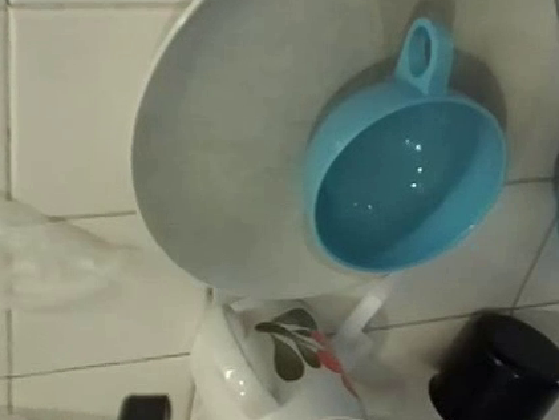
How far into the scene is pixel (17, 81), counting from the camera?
About 0.432 m.
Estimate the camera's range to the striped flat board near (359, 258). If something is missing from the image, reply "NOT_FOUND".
NOT_FOUND
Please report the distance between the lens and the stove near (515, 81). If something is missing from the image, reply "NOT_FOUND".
NOT_FOUND
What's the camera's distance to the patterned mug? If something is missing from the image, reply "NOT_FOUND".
Its depth is about 0.494 m.
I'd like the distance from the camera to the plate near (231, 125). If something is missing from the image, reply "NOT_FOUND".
Roughly 0.479 m from the viewpoint.
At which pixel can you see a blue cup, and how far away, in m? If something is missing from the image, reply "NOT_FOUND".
(410, 165), 0.505 m
